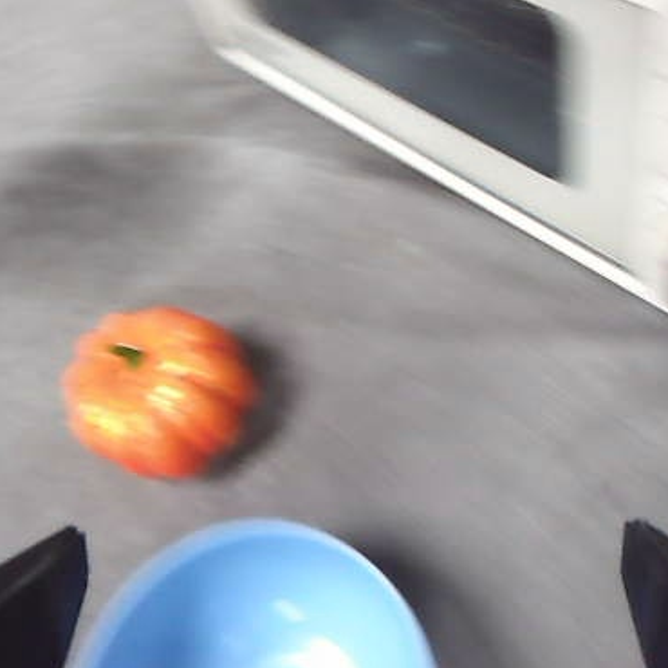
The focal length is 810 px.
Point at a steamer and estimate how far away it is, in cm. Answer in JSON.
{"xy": [520, 87], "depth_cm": 32.8}
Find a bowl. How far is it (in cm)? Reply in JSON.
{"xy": [255, 654], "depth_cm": 35.0}
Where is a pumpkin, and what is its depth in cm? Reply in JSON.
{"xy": [157, 389], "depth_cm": 36.9}
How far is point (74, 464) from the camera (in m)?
0.418
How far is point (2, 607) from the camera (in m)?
0.097
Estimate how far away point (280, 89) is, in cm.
50.2
